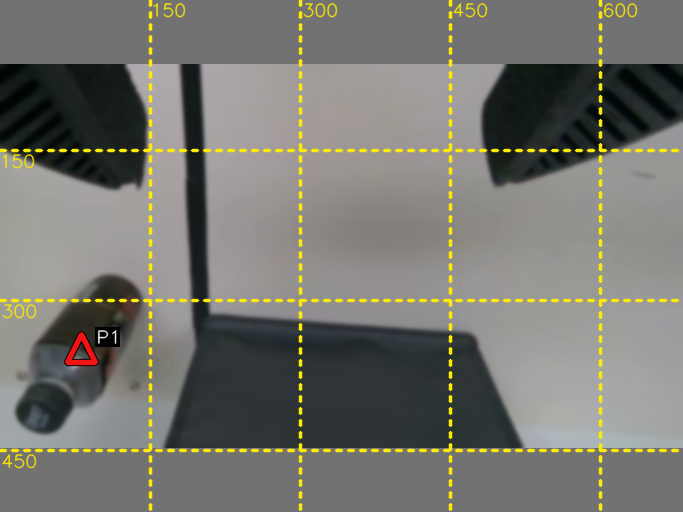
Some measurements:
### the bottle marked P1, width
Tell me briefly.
Approximately 7.2 centimetres.

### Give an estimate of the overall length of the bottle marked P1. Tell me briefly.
Around 16.6 centimetres long.

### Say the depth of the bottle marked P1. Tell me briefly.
It's 43.1 centimetres away.

